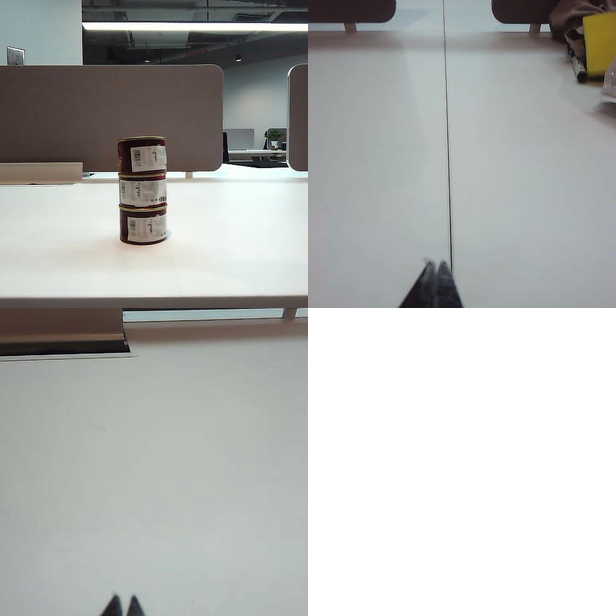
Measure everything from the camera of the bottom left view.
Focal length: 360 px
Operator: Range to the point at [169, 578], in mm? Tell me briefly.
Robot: Close to 235 mm.
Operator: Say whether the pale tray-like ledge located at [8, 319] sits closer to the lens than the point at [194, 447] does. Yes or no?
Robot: no
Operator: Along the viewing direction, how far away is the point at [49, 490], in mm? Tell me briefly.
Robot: That's 300 mm.
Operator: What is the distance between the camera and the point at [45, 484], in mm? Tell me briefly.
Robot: About 306 mm.
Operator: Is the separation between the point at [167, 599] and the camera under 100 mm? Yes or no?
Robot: no
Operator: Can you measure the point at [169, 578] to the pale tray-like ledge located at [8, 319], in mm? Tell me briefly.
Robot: Somewhere around 504 mm.
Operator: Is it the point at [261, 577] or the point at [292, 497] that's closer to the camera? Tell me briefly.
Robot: It looks like the point at [261, 577] is nearer.
